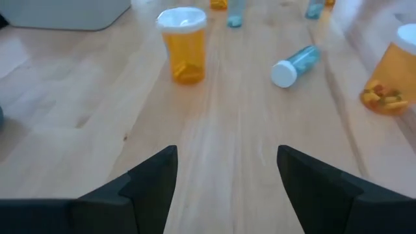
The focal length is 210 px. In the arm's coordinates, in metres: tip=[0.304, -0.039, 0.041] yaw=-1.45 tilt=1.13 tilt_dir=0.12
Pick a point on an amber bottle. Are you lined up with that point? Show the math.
Amber bottle: pixel (183, 45)
Where the gripper would land if it went straight down: (224, 198)
Error right in the picture ≈ -0.035 m
Error up in the picture ≈ 0.121 m
Picture right, in the arm's axes = (cos(yaw), sin(yaw)) = (cos(-1.45), sin(-1.45)) = (0.121, -0.993)
Picture up, in the arm's axes = (-sin(yaw), cos(yaw)) = (0.993, 0.121)
Move = error right × picture right + error up × picture up = -0.035 × (0.121, -0.993) + 0.121 × (0.993, 0.121) = (0.116, 0.049) m
New position = tip + move = (0.304, -0.039) + (0.116, 0.049) = (0.420, 0.010) m
Distance to move = √(0.116² + 0.049²) = 0.126 m
Lined up (within 0.02 m)? 0.126 ≥ 0.02, so no
